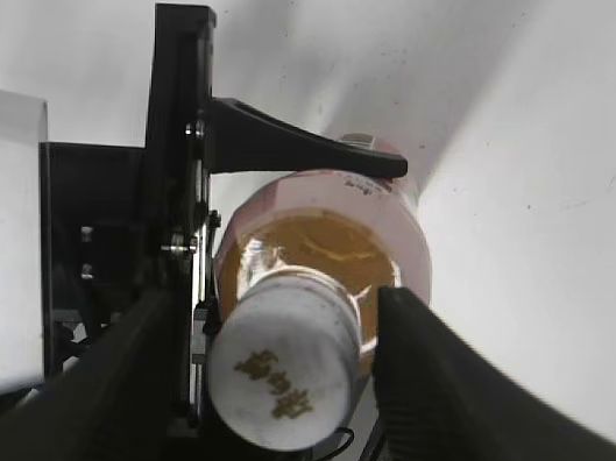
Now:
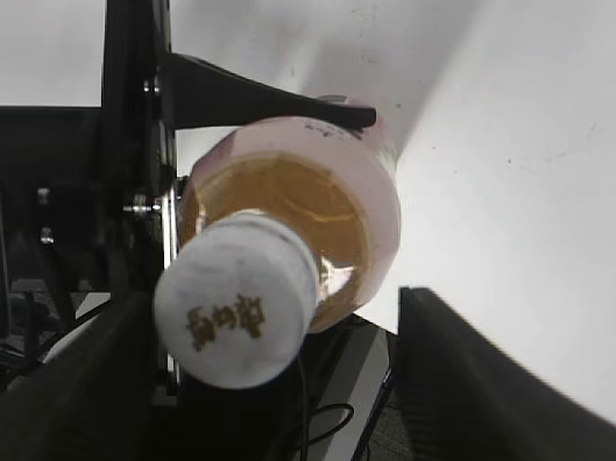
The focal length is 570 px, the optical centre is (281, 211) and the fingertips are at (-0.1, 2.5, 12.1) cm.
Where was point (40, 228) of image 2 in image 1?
[81, 265]
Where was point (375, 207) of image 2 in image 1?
[410, 265]
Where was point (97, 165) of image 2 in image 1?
[139, 205]
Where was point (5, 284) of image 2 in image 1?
[53, 326]
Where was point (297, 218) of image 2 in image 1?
[338, 274]
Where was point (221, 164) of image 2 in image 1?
[265, 218]
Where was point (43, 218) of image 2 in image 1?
[85, 255]
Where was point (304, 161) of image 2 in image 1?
[346, 220]
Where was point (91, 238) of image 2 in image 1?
[130, 276]
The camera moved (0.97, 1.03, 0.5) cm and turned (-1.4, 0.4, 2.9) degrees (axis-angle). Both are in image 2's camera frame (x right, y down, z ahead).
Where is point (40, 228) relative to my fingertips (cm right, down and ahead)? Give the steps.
Same point in image 1: (81, 265)
Lens distortion: small
Corrected for the turn = (81, 265) rotated by (1.4, -0.4, -2.9) degrees = (80, 261)
Disparity in x = 80 − 40 = 40 px
Pixels from centre = 80 − 281 = -201 px
Depth = (focal length × move right − pixels from centre × move ahead) / disparity = (570 × 0.97 − (-201) × 0.5) / 40 = (552.9 − (-100.5)) / 40 = 653.4 / 40 = 16.3 cm
Right of the camera = (x − centre x) × depth / focal length = (40 − 281) × 16.3 / 570 = -6.9 cm
Down from the camera = (y − centre y) × depth / focal length = (228 − 211) × 16.3 / 570 = 0.5 cm
From the fingertips = (right, down, depth) − fingertips = (-6.9, 0.5, 16.3) − (-0.1, 2.5, 12.1) = (-6.8, -2.0, 4.2) cm
Between the fingers? no
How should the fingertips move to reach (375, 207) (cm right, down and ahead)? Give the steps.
Same point in image 1: (410, 265)
Lens distortion: small
Corrected for the turn = (410, 265) rotated by (1.4, -0.4, -2.9) degrees = (408, 244)
Disparity in y = 244 − 207 = 37 px
Pixels from centre = 244 − 211 = 33 px
Depth = (focal length × move down − pixels from centre × move ahead) / disparity = (570 × 1.03 − 33 × 0.5) / 37 = (587.1 − 16.5) / 37 = 570.6 / 37 = 15.4 cm
Right of the camera = (x − centre x) × depth / focal length = (375 − 281) × 15.4 / 570 = 2.5 cm
Down from the camera = (y − centre y) × depth / focal length = (207 − 211) × 15.4 / 570 = -0.1 cm
From the fingertips = (right, down, depth) − fingertips = (2.5, -0.1, 15.4) − (-0.1, 2.5, 12.1) = (2.6, -2.6, 3.3) cm
Between the fingers? no
